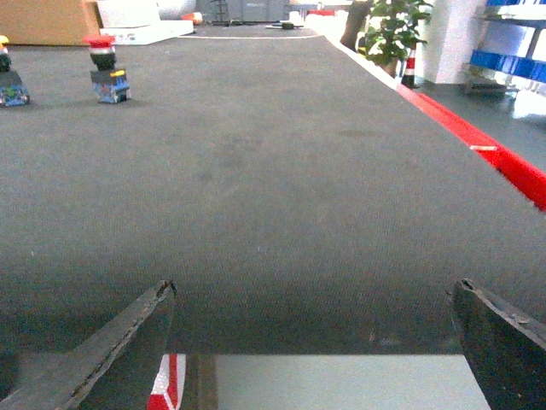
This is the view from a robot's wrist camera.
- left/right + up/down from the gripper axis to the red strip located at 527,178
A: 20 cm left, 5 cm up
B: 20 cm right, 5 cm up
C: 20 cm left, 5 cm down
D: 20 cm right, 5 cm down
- D: 20 cm right, 5 cm down
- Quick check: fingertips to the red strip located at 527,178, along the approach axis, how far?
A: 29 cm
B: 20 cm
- B: 20 cm
